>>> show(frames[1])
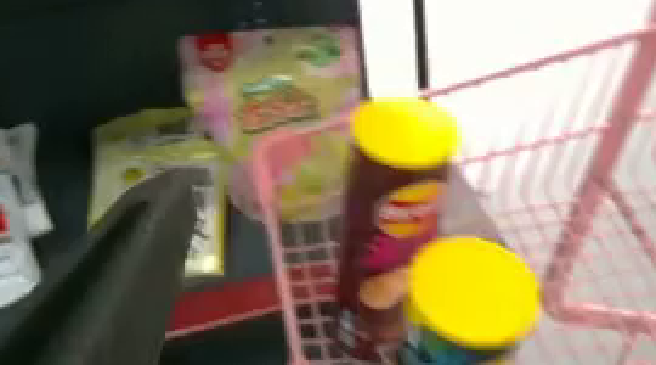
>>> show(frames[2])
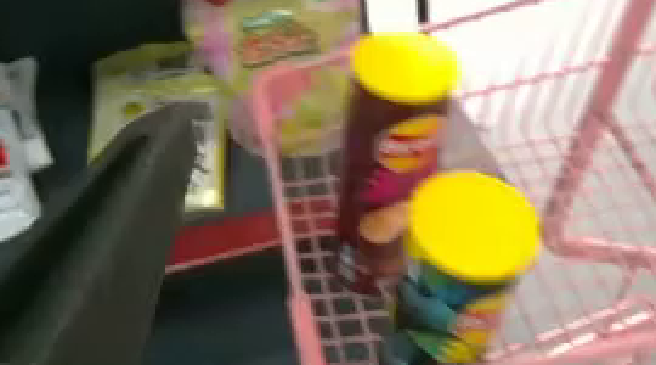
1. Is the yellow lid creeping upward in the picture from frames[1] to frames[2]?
yes
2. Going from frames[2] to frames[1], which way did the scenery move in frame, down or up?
down
